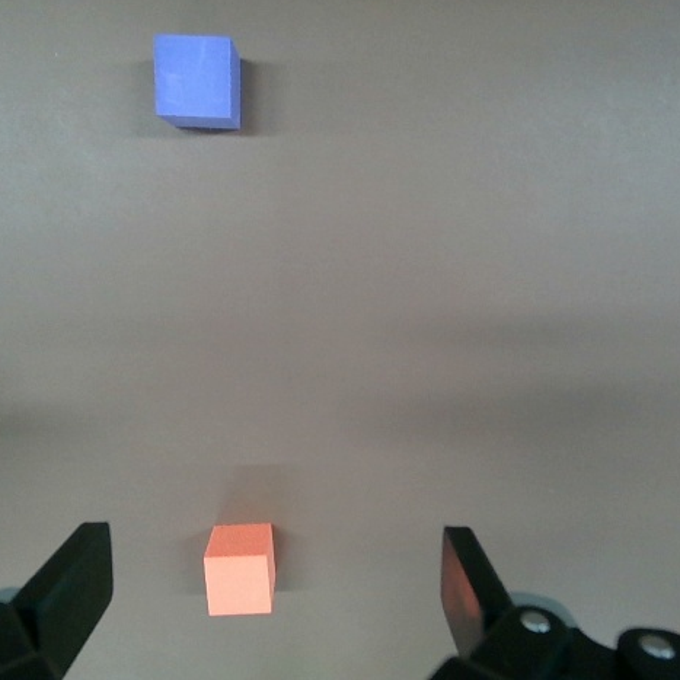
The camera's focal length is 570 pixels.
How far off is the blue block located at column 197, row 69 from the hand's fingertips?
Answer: I'd put it at 38.7 cm.
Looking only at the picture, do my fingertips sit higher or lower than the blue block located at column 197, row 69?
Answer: In the picture, the fingertips appear lower than the blue block located at column 197, row 69.
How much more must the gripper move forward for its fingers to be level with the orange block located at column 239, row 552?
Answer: About 35.1 cm along the axis.
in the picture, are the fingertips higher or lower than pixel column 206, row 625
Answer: The fingertips are higher in the picture.
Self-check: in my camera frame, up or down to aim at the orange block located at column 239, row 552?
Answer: Down, in its own frame.
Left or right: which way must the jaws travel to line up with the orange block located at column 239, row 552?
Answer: Hmm, left.
